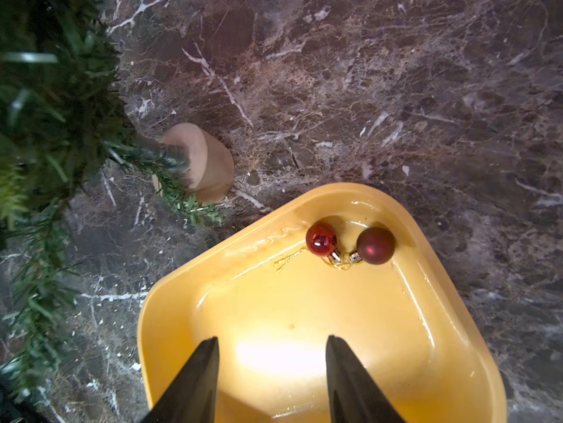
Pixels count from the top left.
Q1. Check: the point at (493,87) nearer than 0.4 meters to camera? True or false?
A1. true

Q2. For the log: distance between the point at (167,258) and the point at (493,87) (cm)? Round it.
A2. Around 35 centimeters.

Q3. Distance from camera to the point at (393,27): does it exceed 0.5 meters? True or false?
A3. false

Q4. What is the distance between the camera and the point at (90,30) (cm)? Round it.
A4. 11 centimeters, roughly.

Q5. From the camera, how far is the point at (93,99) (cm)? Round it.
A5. Close to 11 centimeters.

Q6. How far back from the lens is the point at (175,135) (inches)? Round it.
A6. Roughly 9 inches from the viewpoint.

